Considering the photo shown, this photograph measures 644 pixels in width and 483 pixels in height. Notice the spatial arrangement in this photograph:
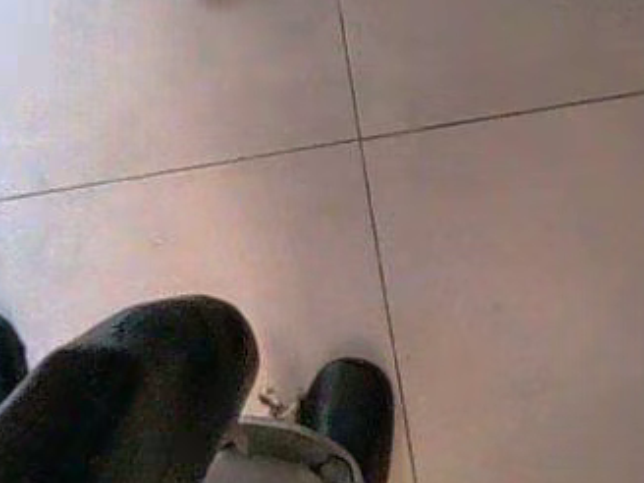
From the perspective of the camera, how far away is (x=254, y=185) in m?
0.643

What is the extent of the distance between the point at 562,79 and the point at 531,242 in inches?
5.25

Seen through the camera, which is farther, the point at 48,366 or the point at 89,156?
the point at 89,156

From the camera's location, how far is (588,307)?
60.5 cm

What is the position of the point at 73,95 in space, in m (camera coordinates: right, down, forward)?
(-0.197, -0.117, 0.665)

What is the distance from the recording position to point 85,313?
660mm

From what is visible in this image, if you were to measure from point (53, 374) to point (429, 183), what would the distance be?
0.560 metres

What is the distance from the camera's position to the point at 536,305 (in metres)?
0.610

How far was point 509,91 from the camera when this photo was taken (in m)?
0.617

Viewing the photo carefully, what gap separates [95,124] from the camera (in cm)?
66.2

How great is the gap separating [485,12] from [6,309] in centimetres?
45.0

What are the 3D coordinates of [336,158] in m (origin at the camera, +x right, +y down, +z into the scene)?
(0.013, -0.066, 0.634)

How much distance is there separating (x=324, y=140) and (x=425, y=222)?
104 millimetres

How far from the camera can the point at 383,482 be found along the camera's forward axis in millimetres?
614

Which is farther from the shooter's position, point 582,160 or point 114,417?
point 582,160

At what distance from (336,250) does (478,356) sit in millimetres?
140

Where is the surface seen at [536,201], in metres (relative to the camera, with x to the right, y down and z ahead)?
(0.171, -0.031, 0.612)

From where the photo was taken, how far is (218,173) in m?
0.647

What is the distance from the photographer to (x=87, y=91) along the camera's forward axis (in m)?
0.664

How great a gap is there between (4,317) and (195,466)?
0.626 metres
